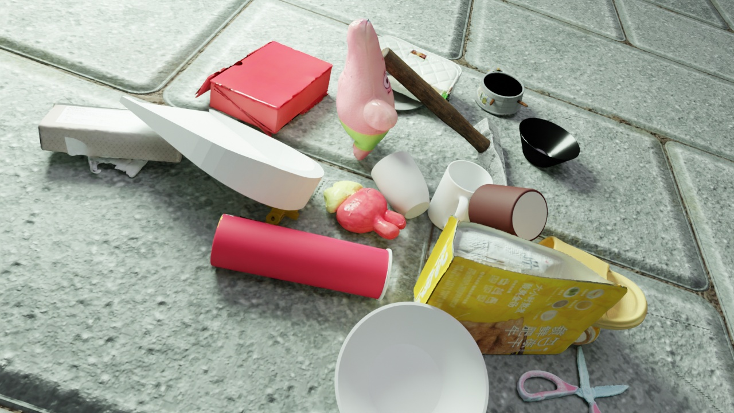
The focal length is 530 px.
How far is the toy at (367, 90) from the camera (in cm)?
83.6
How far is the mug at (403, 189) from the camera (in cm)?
83.7
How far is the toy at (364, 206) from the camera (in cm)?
78.3
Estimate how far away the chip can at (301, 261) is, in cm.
67.7
